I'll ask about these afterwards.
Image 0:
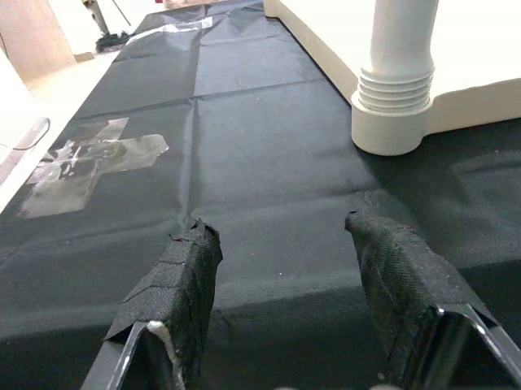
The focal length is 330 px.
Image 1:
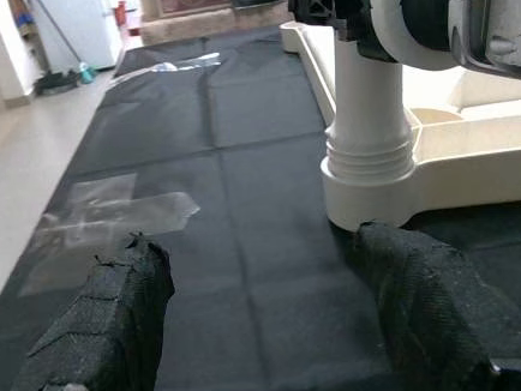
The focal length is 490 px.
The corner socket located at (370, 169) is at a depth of 27 centimetres.
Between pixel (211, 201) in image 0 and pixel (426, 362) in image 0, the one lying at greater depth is pixel (211, 201) in image 0.
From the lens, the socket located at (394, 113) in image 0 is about 22 centimetres away.
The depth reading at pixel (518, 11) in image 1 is 14 centimetres.
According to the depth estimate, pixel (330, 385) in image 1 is 21 centimetres from the camera.
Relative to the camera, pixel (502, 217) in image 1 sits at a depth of 29 centimetres.
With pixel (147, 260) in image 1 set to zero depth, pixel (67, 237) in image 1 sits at 26 centimetres.
